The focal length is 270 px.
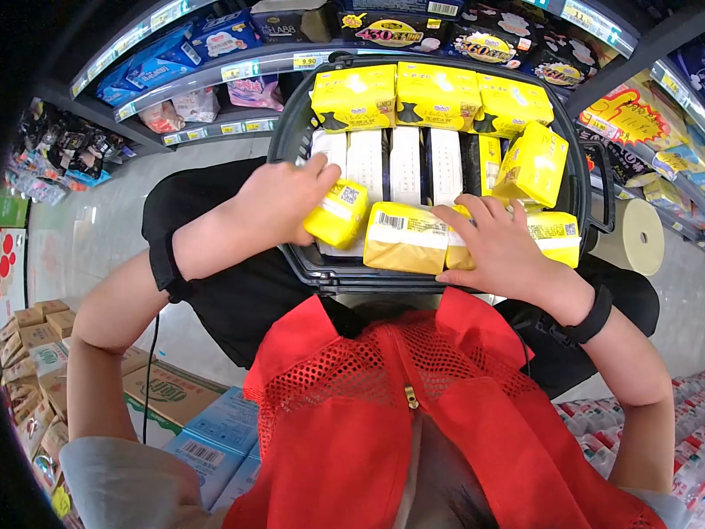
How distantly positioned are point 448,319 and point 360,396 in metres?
0.156

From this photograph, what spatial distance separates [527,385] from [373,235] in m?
0.236

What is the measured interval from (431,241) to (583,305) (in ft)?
0.566

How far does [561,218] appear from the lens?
10.36 inches

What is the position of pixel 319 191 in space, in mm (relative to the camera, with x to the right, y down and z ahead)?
(-33, -71, 259)

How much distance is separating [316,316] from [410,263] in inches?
4.82

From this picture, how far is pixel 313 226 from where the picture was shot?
11.18 inches

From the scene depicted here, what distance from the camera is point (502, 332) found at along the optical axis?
0.306 metres

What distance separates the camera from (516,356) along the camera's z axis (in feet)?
0.969

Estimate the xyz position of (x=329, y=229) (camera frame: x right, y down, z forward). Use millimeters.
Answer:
(-24, -36, 282)

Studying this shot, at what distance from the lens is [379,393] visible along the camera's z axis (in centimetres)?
21.6

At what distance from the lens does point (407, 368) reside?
25.7 centimetres

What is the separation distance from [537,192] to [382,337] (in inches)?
11.09

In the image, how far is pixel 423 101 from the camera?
1.062 ft

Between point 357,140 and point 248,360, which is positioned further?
point 357,140

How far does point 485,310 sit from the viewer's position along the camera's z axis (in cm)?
31.2

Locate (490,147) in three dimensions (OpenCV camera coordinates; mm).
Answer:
(221, -203, 383)

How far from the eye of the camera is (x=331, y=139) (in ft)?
1.460

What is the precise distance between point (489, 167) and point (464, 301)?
236 mm
